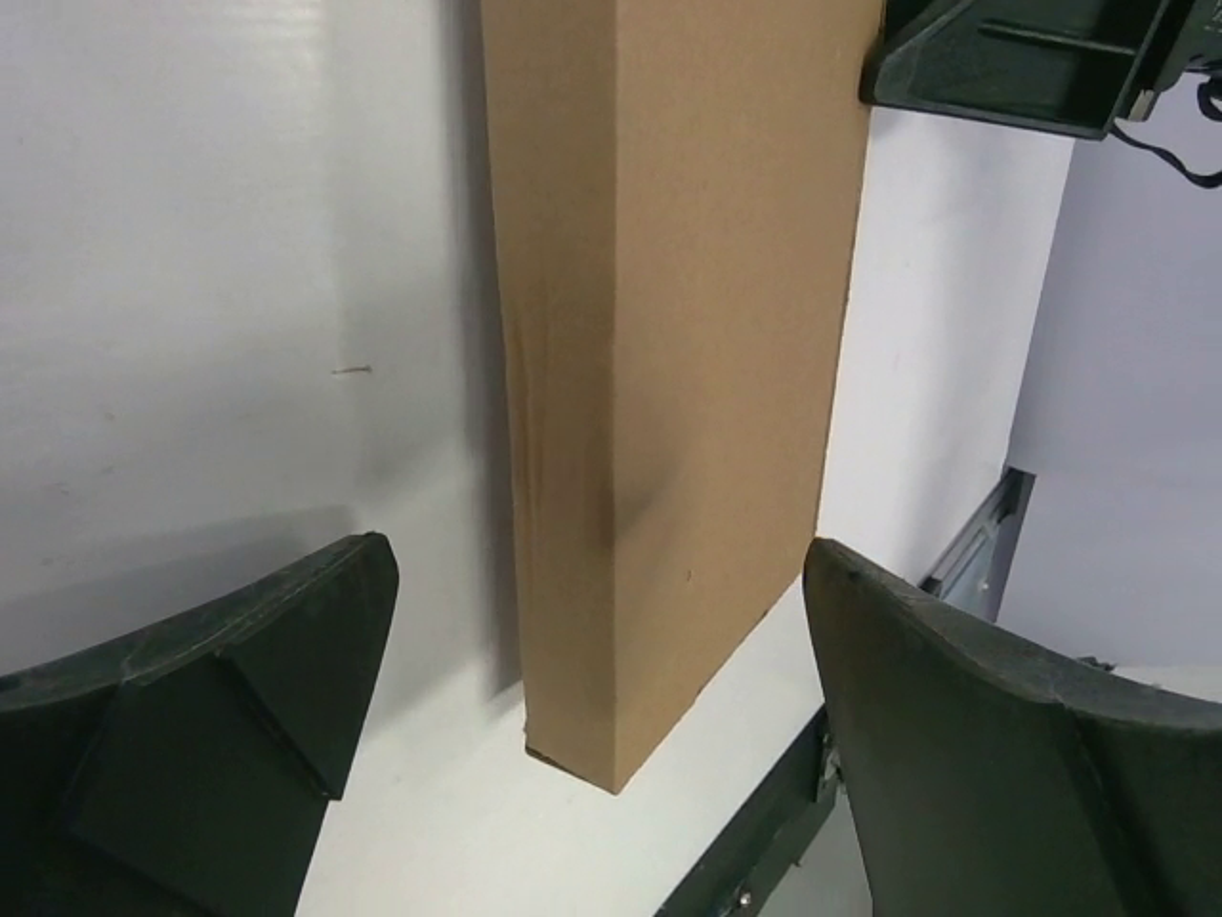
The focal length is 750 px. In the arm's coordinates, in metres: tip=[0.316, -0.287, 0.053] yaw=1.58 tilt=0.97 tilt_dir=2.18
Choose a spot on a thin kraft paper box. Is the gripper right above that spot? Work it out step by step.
Thin kraft paper box: at (676, 142)
Where the gripper would land: (526, 516)
Error right in the picture ≈ 0.030 m
Error up in the picture ≈ 0.075 m
Picture right, in the arm's axes = (cos(yaw), sin(yaw)) = (cos(1.58), sin(1.58)) = (-0.009, 1.000)
Picture up, in the arm's axes = (-sin(yaw), cos(yaw)) = (-1.000, -0.009)
Move = error right × picture right + error up × picture up = 0.030 × (-0.009, 1.000) + 0.075 × (-1.000, -0.009) = (-0.075, 0.029) m
New position = tip + move = (0.316, -0.287) + (-0.075, 0.029) = (0.241, -0.258) m
Distance to move = √((-0.075)² + 0.029²) = 0.080 m
Lined up (within 0.02 m)? 0.080 ≥ 0.02, so no
